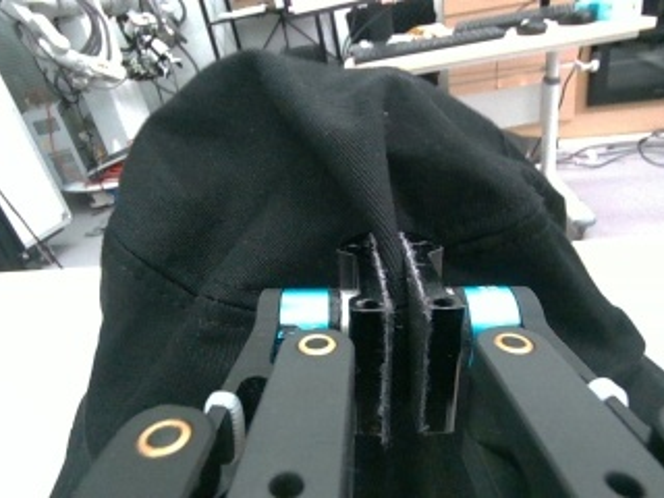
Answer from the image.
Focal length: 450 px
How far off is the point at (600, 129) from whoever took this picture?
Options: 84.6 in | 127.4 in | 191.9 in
84.6 in
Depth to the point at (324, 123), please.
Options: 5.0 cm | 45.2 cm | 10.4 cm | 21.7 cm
10.4 cm
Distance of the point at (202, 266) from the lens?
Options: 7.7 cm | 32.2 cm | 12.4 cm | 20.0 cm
12.4 cm
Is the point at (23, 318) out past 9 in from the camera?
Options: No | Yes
Yes
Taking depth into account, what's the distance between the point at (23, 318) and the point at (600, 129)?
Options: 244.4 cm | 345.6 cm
244.4 cm
